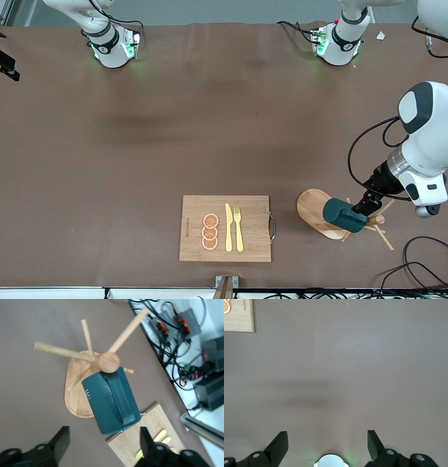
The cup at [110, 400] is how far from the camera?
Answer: 19.9 cm
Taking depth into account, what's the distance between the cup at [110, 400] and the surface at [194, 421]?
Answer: 46.7 cm
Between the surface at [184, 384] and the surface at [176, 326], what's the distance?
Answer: 22.8 cm
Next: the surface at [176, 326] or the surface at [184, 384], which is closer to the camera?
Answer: the surface at [176, 326]
